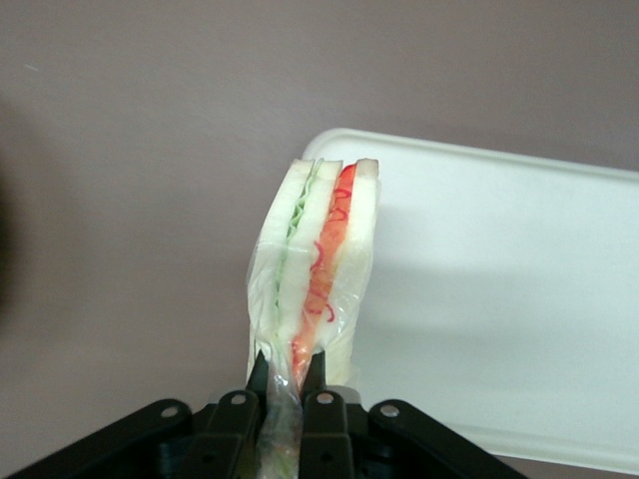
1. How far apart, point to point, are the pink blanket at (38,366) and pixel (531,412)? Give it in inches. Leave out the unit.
Not visible.
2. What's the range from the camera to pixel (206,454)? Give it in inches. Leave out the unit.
3.4
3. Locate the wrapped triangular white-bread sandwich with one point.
(318,274)
